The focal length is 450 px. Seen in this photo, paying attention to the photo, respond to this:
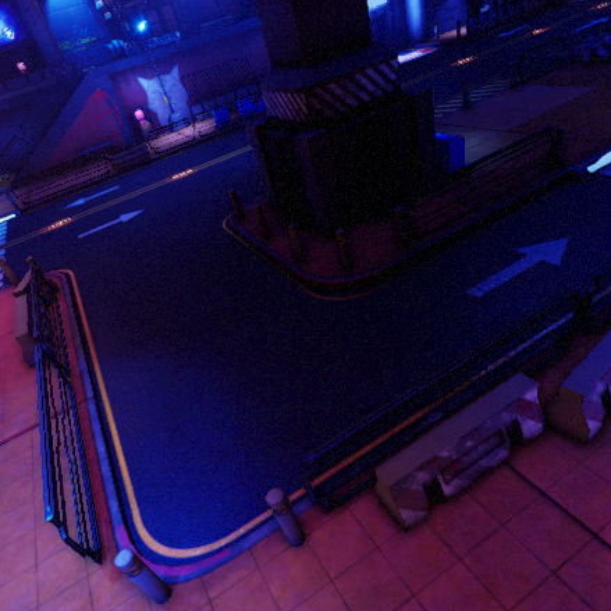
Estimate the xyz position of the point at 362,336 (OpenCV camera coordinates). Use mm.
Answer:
(1186, 681, 9204)

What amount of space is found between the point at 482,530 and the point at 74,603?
17.9 ft

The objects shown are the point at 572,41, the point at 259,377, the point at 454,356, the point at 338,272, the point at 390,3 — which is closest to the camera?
the point at 454,356

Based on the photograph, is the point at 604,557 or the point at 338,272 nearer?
the point at 604,557

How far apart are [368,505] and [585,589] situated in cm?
257

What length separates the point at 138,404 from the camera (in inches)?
359

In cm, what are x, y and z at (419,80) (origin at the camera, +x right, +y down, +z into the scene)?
(671, -1303, 2749)

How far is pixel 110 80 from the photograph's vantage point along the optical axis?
98.9ft

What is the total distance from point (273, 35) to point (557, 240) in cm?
895

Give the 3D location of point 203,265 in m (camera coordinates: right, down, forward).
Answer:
(-3.11, -1.15, 13.88)

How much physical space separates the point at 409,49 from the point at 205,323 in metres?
34.9

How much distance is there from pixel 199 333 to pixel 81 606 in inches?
242

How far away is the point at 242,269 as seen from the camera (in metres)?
13.0

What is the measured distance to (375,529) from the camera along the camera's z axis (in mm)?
5541

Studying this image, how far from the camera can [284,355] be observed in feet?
30.5

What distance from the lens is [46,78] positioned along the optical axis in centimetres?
3363

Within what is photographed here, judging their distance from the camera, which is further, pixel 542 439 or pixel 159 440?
pixel 159 440

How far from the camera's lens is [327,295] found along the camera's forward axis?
10.8m

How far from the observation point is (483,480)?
574 centimetres

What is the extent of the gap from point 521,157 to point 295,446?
1192cm

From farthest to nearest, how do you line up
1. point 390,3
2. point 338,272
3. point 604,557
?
point 390,3 → point 338,272 → point 604,557

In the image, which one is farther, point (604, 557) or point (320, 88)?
point (320, 88)

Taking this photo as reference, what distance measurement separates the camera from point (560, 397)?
227 inches
